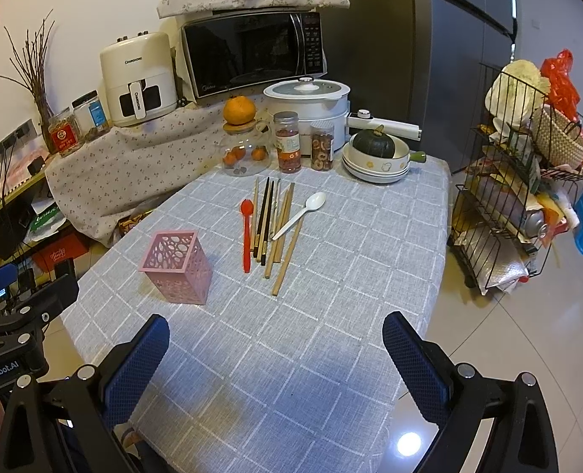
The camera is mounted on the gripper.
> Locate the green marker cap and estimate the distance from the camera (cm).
Not in the image.
